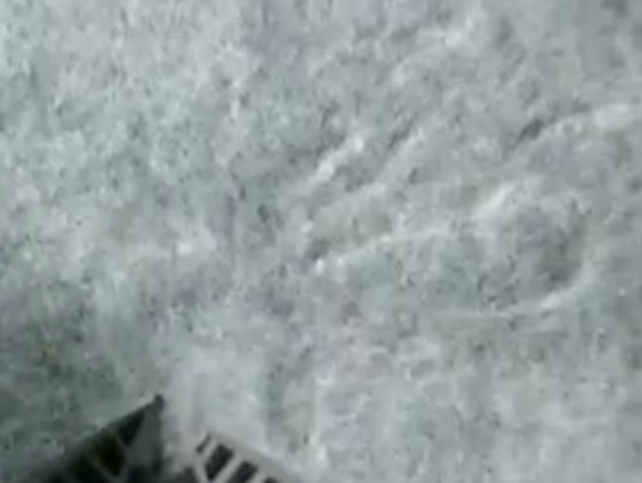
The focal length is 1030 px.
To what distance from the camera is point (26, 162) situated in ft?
0.494

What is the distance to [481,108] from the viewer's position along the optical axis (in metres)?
0.154

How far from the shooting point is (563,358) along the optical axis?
149 millimetres

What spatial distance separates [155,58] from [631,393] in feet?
0.274

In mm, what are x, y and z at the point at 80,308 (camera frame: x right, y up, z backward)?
(-35, -10, -148)

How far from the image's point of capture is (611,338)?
14.9 centimetres

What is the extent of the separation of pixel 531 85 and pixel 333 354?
0.159 feet

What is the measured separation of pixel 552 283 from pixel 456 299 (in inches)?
0.53

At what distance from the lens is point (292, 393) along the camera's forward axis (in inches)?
5.79

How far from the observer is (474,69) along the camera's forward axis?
0.155 m

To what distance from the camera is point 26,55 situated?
0.153 meters

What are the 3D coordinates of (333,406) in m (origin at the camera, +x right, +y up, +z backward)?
(0.002, -0.024, -0.147)

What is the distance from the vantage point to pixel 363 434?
147mm

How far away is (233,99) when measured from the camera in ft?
0.502

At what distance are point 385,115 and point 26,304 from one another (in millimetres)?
60

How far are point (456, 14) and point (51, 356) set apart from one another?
0.256 ft

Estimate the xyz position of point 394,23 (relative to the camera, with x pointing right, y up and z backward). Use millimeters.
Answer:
(11, 32, -155)

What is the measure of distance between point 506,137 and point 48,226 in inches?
2.68
